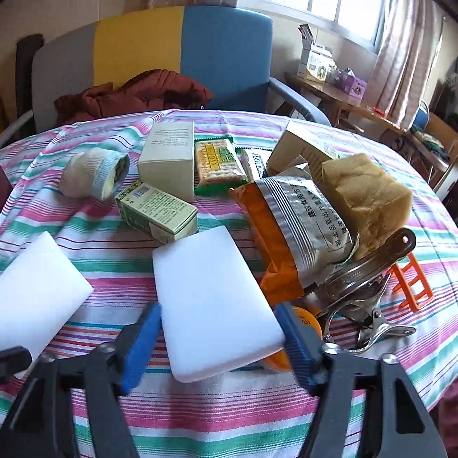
To close the gap between the white foam block near [219, 323] and the yellow sponge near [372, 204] by moving only the yellow sponge, which way should the arm slide it in the image, right or left? left
After mirroring the image left-to-right, would the white foam block near [219, 323] sit to the right or left of the yellow sponge? right
